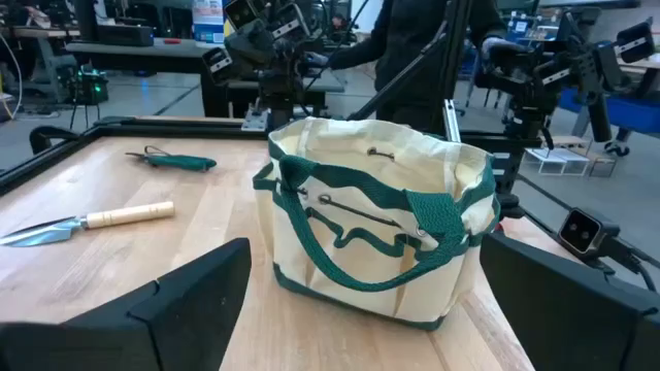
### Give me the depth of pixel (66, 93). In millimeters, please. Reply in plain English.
The camera sees pixel (66, 93) at a depth of 3911 mm.

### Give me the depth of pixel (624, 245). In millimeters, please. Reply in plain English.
The camera sees pixel (624, 245) at a depth of 363 mm.

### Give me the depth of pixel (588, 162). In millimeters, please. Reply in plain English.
The camera sees pixel (588, 162) at a depth of 3201 mm.

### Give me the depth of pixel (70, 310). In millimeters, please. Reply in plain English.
The camera sees pixel (70, 310) at a depth of 280 mm.

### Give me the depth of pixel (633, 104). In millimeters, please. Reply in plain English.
The camera sees pixel (633, 104) at a depth of 3160 mm.

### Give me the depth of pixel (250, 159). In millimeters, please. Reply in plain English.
The camera sees pixel (250, 159) at a depth of 622 mm.

